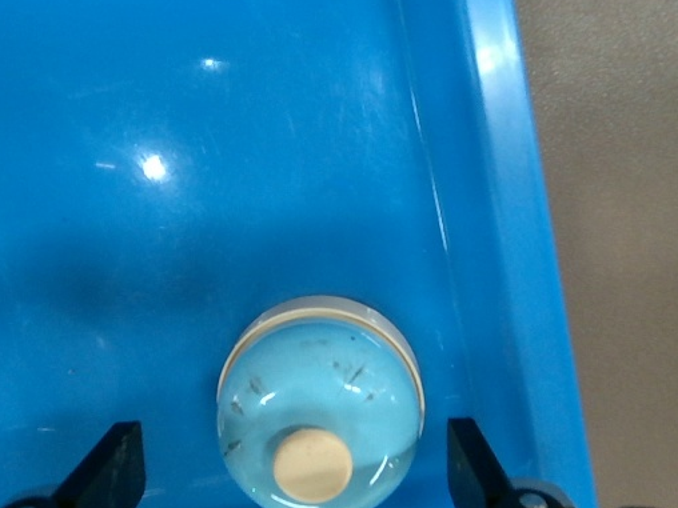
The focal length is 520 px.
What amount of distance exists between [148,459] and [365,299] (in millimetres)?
96

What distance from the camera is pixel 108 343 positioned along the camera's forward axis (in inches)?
6.89

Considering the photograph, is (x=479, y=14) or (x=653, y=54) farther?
(x=653, y=54)

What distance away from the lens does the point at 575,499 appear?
0.144 metres

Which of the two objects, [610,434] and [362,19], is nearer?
[362,19]

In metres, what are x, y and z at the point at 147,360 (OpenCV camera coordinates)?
(-0.065, 0.036, 0.175)

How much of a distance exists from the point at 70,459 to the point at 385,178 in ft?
0.487

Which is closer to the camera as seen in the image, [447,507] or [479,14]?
[479,14]

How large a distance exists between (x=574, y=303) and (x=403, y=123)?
0.079 metres

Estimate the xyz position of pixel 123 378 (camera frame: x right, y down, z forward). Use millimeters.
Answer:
(-74, 43, 177)

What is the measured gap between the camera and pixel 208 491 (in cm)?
18.2

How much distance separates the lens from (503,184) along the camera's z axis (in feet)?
0.434

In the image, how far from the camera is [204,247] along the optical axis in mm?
168

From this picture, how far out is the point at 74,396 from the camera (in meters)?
0.179

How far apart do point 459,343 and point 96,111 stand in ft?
0.452

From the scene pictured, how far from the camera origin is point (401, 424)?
145 mm

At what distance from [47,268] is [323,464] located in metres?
0.113

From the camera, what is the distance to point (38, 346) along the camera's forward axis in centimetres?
17.6

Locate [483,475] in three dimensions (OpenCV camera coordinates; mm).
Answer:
(33, 51, 119)

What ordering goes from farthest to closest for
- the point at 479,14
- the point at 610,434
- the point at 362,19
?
the point at 610,434 → the point at 362,19 → the point at 479,14

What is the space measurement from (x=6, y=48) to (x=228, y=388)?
0.128 meters

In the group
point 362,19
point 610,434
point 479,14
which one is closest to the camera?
point 479,14

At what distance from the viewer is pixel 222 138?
16.1 centimetres
